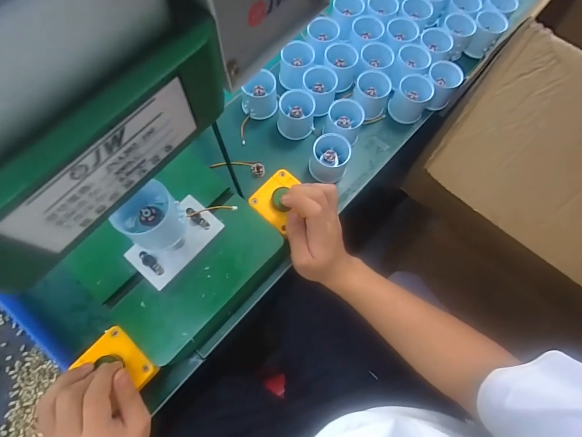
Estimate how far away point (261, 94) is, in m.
0.486
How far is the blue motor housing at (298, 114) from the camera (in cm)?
50.2
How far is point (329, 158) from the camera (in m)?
0.455
